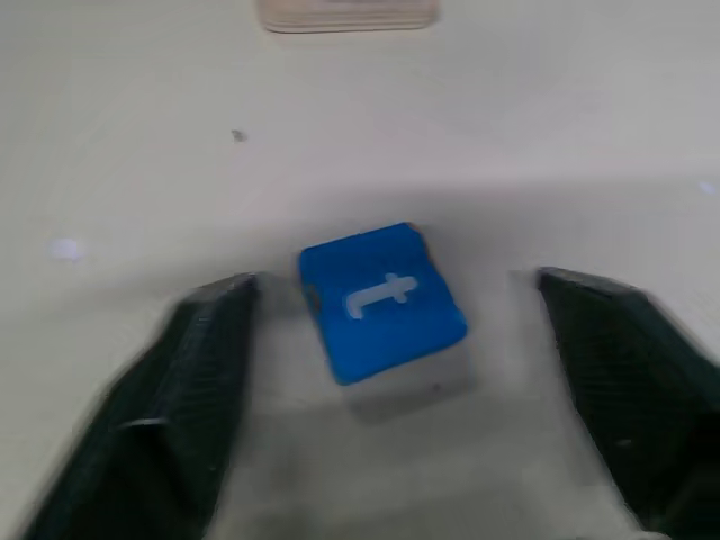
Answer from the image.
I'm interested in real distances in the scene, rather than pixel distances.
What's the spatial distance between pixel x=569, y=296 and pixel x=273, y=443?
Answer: 6.5 centimetres.
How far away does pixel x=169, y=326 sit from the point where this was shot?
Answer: 7.1 centimetres.
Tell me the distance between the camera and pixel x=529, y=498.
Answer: 8.5 centimetres.
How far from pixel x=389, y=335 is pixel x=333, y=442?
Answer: 2.4 centimetres.
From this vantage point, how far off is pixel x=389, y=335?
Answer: 9.4 centimetres.
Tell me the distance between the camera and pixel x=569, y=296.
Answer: 8.6 centimetres.
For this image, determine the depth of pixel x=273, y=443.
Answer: 8.7 centimetres.
